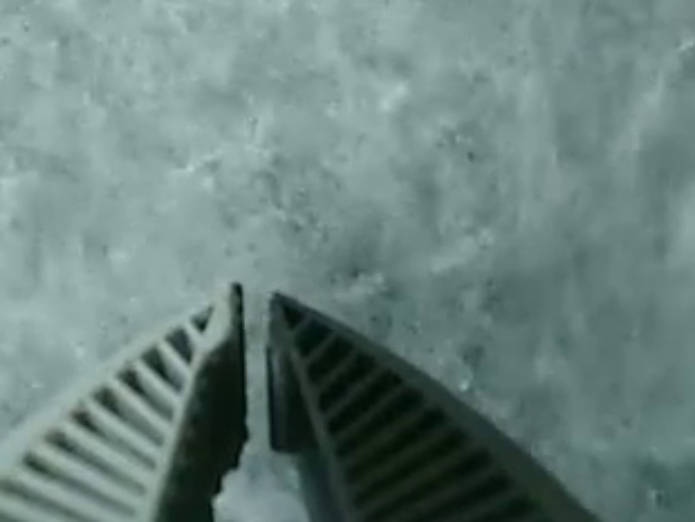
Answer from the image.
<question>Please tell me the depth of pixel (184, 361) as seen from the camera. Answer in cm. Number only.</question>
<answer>12</answer>
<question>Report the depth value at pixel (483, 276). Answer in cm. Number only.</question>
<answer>15</answer>
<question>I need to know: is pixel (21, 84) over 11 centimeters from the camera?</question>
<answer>yes</answer>
